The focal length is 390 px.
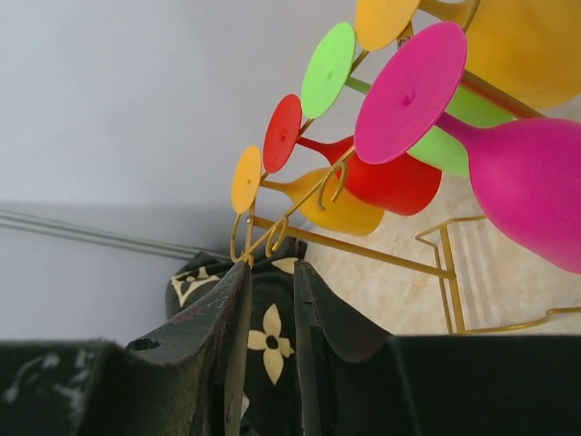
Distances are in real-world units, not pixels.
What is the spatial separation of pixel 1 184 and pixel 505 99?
0.964m

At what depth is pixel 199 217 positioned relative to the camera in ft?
3.185

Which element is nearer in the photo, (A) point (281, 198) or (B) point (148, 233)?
(A) point (281, 198)

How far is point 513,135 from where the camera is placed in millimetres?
205

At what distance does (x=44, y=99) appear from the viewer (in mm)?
628

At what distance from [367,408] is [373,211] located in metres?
0.414

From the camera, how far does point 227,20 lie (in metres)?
0.517

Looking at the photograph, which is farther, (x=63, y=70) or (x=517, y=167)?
(x=63, y=70)

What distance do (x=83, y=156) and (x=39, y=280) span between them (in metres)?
0.372

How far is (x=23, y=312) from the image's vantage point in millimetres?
877

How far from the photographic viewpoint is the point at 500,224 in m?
0.231

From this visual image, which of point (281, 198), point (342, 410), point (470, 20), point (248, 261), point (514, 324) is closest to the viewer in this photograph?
point (342, 410)

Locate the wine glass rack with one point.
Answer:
[344, 243]

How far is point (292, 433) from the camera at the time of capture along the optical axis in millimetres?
799

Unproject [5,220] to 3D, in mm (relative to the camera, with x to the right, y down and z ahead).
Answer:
(-691, 7, 921)

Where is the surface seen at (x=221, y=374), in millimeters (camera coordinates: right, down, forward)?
(-14, 32, 79)

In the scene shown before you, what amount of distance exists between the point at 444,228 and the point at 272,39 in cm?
35.8

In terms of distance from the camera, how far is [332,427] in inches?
2.59
